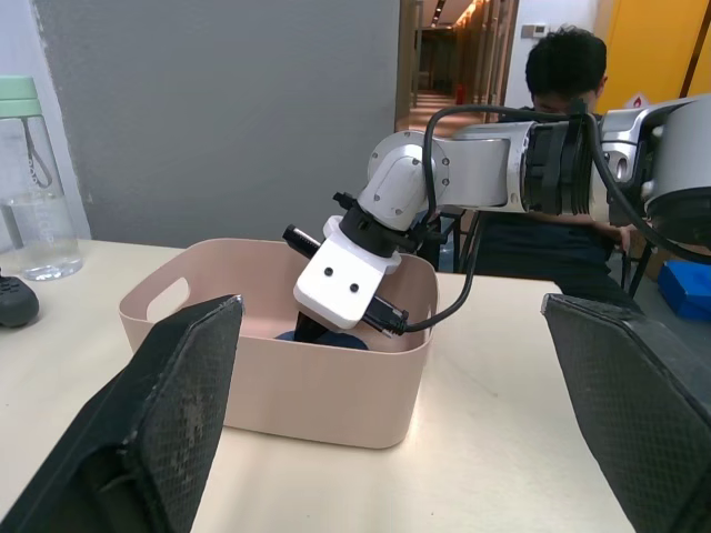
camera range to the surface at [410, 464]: 31 cm.
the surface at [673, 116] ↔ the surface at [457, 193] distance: 13 cm.
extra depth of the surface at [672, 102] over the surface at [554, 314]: 15 cm.
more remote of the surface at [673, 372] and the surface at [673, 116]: The surface at [673, 116].
